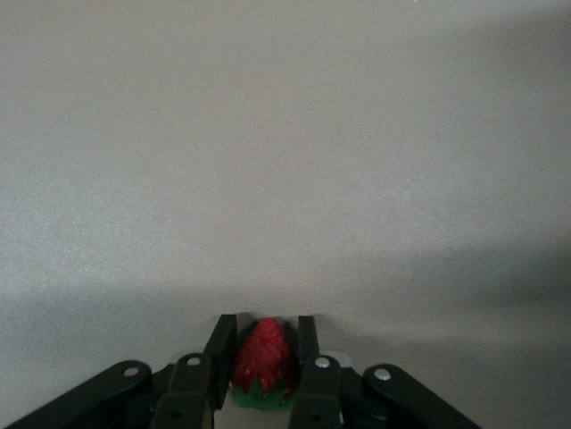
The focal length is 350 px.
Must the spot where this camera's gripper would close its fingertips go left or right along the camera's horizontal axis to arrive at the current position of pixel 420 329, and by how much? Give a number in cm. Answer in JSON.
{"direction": "right", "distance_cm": 7.2}

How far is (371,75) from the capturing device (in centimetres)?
17.3

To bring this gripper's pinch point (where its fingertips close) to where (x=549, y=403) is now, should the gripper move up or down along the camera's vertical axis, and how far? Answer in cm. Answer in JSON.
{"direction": "down", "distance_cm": 2.1}

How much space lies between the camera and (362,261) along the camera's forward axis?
0.535 ft

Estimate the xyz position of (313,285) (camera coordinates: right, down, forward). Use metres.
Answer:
(0.012, 0.031, 0.162)

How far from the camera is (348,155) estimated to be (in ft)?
0.554

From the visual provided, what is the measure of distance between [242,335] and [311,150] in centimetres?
9.4

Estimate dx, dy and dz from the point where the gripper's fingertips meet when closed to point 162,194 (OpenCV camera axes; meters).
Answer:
(-0.051, -0.074, 0.003)

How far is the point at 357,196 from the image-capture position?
6.57 inches

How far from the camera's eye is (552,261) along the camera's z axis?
0.163 meters

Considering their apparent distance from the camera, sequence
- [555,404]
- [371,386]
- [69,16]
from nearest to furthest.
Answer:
[371,386] → [555,404] → [69,16]

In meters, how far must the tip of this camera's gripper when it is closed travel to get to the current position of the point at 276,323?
0.019

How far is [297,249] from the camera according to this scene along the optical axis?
0.164 meters

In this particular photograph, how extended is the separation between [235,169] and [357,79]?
0.076 m

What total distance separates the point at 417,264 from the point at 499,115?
85mm

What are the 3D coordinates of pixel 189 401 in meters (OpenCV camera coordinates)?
(-0.026, 0.048, 0.090)

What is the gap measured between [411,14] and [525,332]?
0.165 metres

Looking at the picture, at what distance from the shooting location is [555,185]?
16.7 cm

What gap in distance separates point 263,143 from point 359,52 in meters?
0.068

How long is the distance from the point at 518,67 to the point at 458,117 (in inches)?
1.64

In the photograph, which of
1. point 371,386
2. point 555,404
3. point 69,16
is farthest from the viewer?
point 69,16

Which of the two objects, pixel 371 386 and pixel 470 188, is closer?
pixel 371 386

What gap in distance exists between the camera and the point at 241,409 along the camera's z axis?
15.6 centimetres

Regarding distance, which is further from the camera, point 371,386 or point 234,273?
point 234,273

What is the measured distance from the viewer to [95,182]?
0.553ft

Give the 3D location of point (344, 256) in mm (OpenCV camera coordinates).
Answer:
(27, 18, 163)

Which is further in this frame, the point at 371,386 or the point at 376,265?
the point at 376,265
